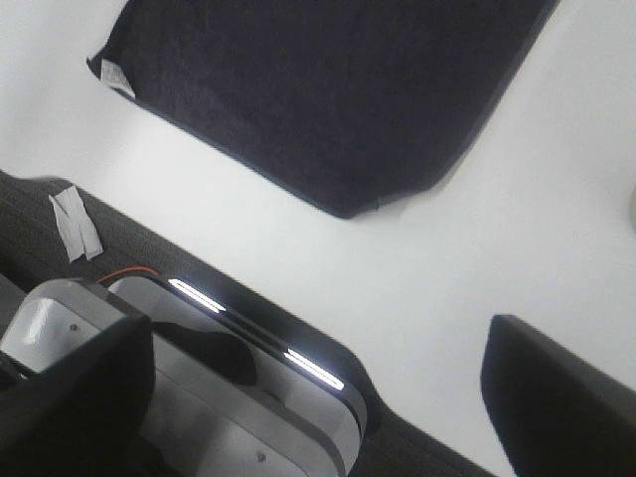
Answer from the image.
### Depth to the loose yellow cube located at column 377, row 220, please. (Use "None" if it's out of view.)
None

### How far off is the towel located at column 328, row 89 from the spot at column 249, row 349? (Use "None" if it's out of view.)
The distance is about 55.1 cm.

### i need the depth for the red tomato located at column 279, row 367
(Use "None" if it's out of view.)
None

### From where this photo was taken, how far away is the spot at column 604, row 341?
Close to 35.4 cm.

